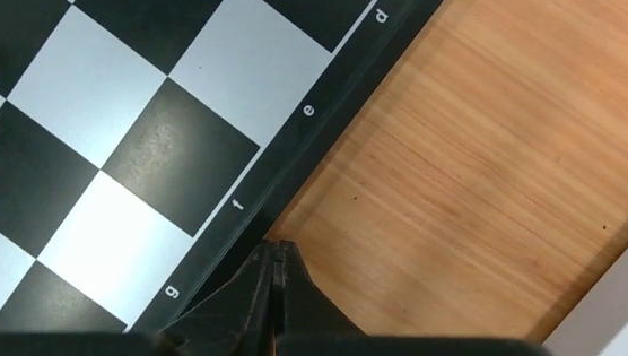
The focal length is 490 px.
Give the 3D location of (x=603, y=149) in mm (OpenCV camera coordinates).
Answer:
(91, -9, 155)

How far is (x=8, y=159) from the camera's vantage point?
0.426 ft

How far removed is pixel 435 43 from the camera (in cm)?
15.1

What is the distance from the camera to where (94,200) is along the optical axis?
0.132 metres

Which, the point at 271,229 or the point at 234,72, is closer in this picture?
the point at 234,72

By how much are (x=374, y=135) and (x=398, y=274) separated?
0.147 ft

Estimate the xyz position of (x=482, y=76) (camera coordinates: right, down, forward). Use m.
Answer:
(0.052, -0.031, 0.152)

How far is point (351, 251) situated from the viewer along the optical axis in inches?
6.06

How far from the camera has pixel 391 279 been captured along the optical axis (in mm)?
155

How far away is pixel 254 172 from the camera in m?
0.134

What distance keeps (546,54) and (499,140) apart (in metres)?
0.030

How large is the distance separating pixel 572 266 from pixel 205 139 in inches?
4.80

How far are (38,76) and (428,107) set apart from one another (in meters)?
0.112

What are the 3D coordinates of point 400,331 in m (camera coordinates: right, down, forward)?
(0.028, 0.050, 0.156)

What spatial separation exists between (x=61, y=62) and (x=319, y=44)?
0.227 feet

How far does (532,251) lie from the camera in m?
0.157

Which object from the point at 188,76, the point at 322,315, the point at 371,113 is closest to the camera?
the point at 322,315

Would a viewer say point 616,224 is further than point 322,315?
Yes

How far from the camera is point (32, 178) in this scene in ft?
0.428

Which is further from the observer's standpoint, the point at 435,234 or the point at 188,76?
the point at 435,234

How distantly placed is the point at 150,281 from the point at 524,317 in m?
0.118

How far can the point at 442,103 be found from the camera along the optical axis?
152mm

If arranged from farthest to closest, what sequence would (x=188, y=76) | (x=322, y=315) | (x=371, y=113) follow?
(x=371, y=113), (x=188, y=76), (x=322, y=315)
